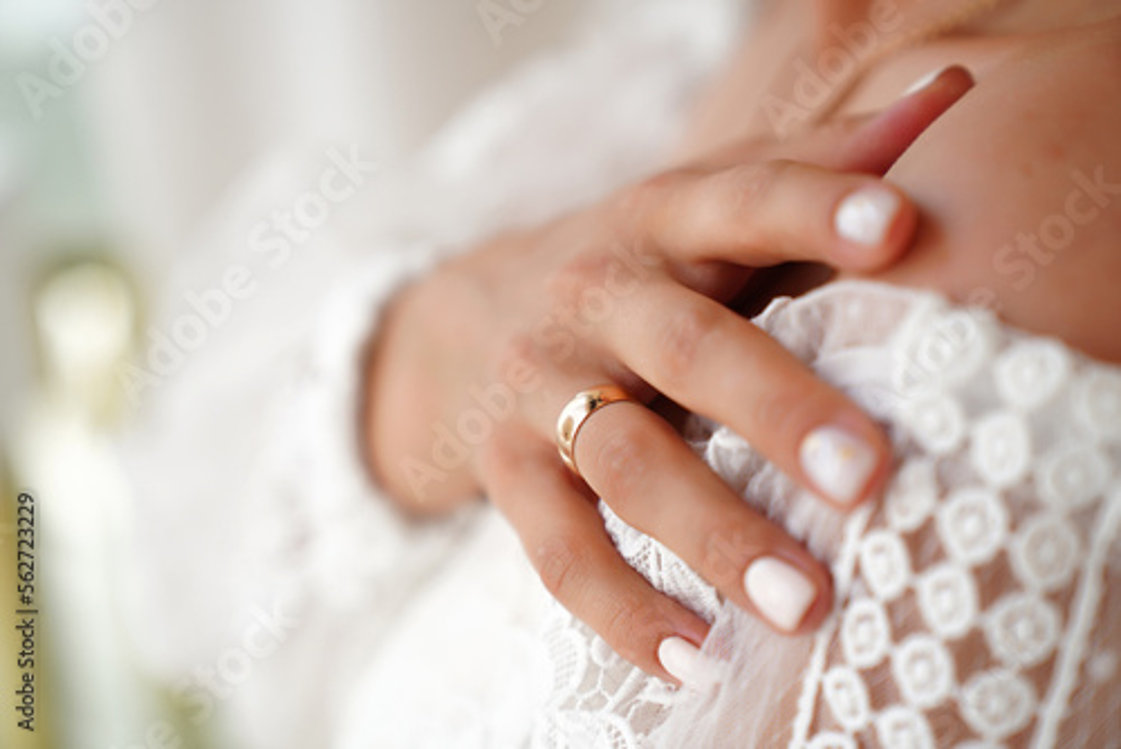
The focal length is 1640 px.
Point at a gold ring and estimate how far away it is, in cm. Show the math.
Position in the image: (581, 415)
Edges: (559, 449), (608, 386)
Size in pixels = sqrt((608 - 559)**2 + (449 - 386)**2) = 80 px
Physical size ~ 1.8 cm
Distance = focal length * physical size / size in pixels = 1640 * 1.8 / 80 = 36.9 cm
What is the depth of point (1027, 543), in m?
0.300
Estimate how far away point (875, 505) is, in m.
0.310
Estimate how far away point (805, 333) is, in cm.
32.9
